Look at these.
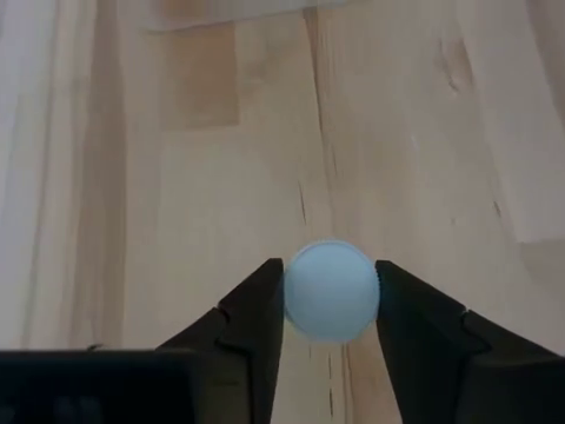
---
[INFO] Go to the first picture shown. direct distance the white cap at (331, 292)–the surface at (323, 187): 4 inches
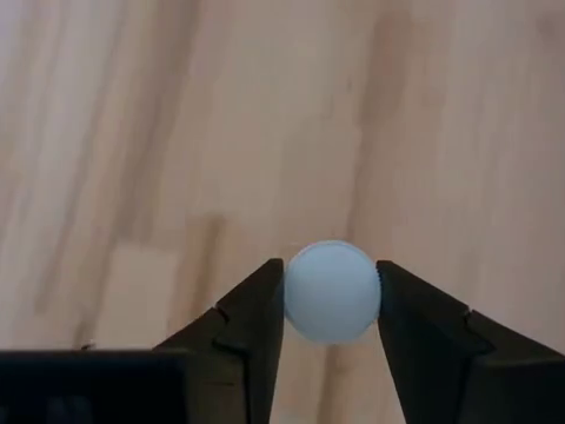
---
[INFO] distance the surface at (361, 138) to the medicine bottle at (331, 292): 6 inches
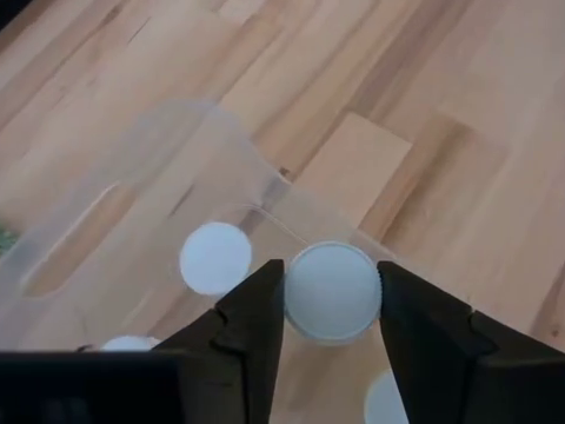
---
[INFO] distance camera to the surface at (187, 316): 8 inches
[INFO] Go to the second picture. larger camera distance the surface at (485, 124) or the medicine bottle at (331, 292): The surface at (485, 124)
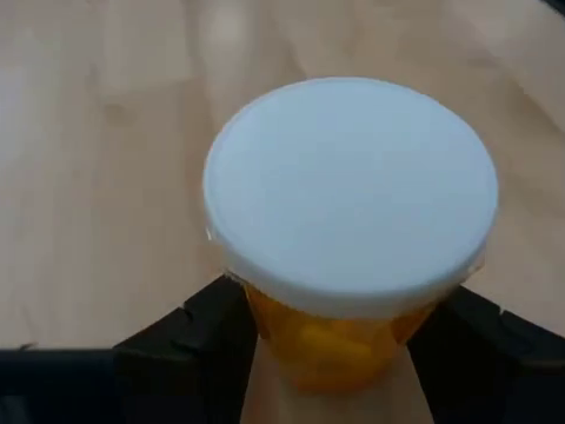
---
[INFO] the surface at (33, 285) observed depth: 5 inches
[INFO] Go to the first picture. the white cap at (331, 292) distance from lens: 4 inches
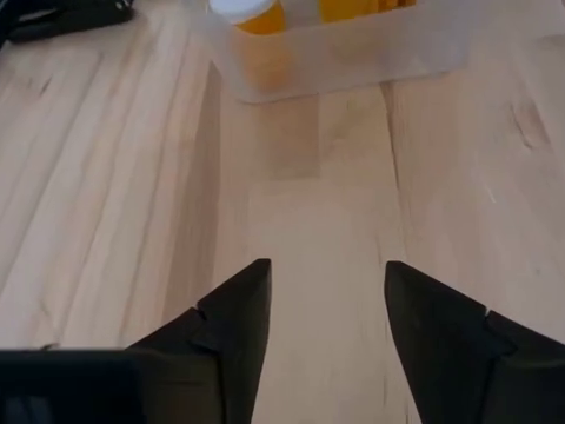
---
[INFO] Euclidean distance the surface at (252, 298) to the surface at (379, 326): 5 inches
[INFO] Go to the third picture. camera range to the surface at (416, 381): 3 inches
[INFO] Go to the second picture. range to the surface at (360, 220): 9 inches
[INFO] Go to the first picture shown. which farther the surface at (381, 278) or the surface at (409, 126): The surface at (409, 126)
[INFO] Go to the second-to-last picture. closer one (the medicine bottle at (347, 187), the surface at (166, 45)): The medicine bottle at (347, 187)
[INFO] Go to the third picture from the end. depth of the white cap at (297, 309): 4 inches
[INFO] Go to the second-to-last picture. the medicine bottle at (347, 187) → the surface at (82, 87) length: 7 inches
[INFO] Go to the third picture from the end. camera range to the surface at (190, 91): 9 inches
